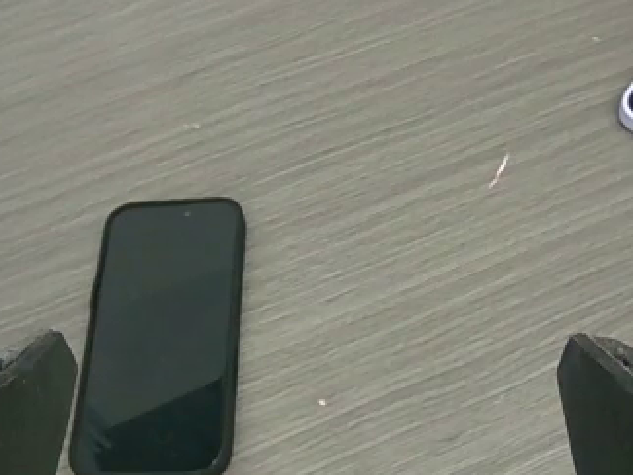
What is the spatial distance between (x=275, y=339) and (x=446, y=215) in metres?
0.112

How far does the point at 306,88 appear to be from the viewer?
0.501 meters

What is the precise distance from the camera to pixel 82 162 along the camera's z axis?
49.1 cm

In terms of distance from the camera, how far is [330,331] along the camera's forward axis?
41.8cm

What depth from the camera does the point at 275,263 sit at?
441 mm

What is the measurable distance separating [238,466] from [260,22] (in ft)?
0.922

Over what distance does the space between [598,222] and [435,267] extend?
0.291ft

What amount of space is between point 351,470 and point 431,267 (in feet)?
0.364

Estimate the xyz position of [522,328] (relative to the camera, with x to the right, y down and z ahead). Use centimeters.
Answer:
(10.1, 4.4, 40.7)

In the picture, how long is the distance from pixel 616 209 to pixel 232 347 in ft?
0.690

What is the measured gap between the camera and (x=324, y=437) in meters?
0.390

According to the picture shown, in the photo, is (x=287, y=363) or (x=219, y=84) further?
(x=219, y=84)

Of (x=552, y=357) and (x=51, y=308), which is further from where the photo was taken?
(x=51, y=308)

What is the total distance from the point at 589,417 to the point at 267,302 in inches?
12.03

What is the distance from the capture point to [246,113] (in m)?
0.496

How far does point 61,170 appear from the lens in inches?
19.31

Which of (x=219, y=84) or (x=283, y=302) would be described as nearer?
(x=283, y=302)

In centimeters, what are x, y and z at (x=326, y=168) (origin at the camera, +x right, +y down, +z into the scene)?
(0.6, -3.8, 46.9)

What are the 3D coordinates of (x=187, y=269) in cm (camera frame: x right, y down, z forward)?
(-6.5, 1.7, 43.3)

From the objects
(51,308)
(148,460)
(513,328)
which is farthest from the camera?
(51,308)

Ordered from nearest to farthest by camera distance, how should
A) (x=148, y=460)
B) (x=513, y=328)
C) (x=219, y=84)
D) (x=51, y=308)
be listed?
(x=148, y=460) < (x=513, y=328) < (x=51, y=308) < (x=219, y=84)

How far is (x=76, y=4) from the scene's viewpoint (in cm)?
56.2

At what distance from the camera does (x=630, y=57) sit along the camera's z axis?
486 millimetres
